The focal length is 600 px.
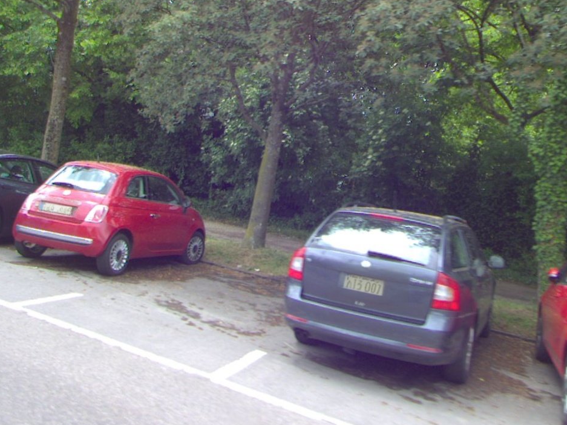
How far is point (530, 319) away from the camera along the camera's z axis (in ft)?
28.1

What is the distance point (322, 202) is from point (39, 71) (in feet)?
34.5

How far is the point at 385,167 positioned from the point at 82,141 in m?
13.5

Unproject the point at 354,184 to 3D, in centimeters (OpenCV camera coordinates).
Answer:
(220, -85, 1844)

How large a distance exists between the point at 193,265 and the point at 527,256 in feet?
27.6

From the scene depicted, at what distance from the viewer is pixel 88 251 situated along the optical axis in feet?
26.1

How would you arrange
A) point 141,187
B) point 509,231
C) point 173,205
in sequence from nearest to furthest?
1. point 141,187
2. point 173,205
3. point 509,231

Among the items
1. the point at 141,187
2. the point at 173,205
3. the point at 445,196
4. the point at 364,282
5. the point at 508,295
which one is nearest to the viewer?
the point at 364,282

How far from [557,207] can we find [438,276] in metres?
4.64

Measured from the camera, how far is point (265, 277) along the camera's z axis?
33.2 feet

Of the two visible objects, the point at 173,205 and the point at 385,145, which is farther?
the point at 385,145

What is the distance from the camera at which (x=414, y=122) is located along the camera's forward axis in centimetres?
1514

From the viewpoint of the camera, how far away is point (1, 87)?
76.5 feet

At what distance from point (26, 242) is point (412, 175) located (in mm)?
10485

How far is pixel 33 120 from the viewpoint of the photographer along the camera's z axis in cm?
2282

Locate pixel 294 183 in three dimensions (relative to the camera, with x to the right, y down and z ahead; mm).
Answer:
(328, -806, 16847)

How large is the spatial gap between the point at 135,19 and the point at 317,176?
7092mm

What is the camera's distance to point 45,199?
8.33 metres

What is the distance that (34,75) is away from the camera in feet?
64.1

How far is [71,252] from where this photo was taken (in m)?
7.99

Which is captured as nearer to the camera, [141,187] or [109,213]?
[109,213]

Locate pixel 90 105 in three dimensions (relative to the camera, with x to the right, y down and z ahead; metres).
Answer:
(-6.82, -3.66, 21.00)

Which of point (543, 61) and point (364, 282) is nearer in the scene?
point (364, 282)
